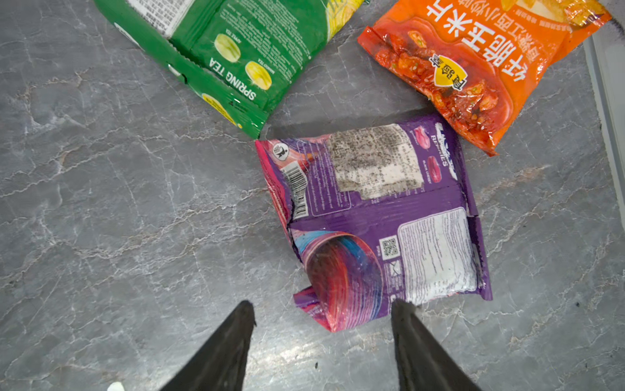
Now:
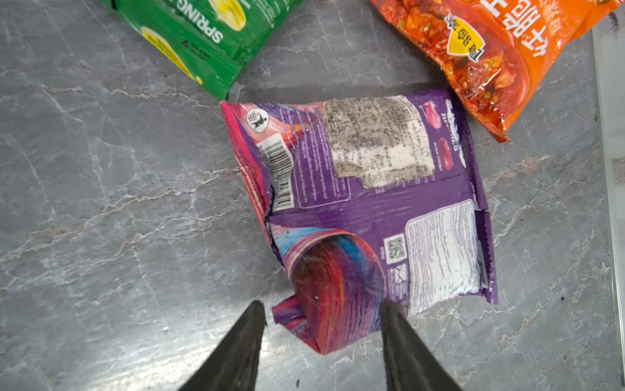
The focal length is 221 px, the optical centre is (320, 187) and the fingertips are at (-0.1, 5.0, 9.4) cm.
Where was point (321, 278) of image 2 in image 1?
[330, 270]
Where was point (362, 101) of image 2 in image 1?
[361, 131]
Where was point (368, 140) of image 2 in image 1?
[364, 162]
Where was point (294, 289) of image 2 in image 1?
[310, 279]
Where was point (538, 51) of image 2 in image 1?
[518, 77]
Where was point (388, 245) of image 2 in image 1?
[383, 244]
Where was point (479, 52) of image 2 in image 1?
[463, 82]
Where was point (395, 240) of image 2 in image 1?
[389, 240]
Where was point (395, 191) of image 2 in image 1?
[388, 201]
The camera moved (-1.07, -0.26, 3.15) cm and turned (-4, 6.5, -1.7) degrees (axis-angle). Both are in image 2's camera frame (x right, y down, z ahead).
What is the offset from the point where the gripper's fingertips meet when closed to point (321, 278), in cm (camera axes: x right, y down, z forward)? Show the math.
Same point in image 1: (330, 270)
Lens distortion: small
Without the rotation = (330, 270) rotated by (4, -6.5, 1.7) degrees = (303, 253)
Parallax in y = 253 - 278 = -25 px
Pixels from centre = 253 - 187 = 66 px
Depth = (focal length * move down - pixels from centre * move ahead) / parallax = (221 * (-0.26) - 66 * 3.15) / (-25) = (-57.46 - 207.9) / (-25) = -265.36 / (-25) = 10.6 cm
Right of the camera ≈ 0.0 cm
Down from the camera ≈ 4.1 cm
From the fingertips = (right, down, depth) - fingertips = (0.0, 4.1, 10.6) - (-0.1, 5.0, 9.4) = (0.1, -0.9, 1.2) cm
Between the fingers? maybe
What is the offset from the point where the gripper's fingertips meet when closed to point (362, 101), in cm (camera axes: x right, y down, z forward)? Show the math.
Same point in image 1: (361, 131)
Lens distortion: small
Without the rotation = (361, 131) rotated by (4, -6.5, 1.7) degrees = (338, 116)
Parallax in x = 338 - 362 = -24 px
Pixels from centre = 338 - 320 = 18 px
Depth = (focal length * move right - pixels from centre * move ahead) / parallax = (221 * (-1.07) - 18 * 3.15) / (-24) = (-236.47 - 56.7) / (-24) = -293.17 / (-24) = 12.2 cm
Right of the camera ≈ 2.3 cm
Down from the camera ≈ -4.5 cm
From the fingertips = (right, down, depth) - fingertips = (2.3, -4.5, 12.2) - (-0.1, 5.0, 9.4) = (2.4, -9.5, 2.8) cm
Between the fingers? no
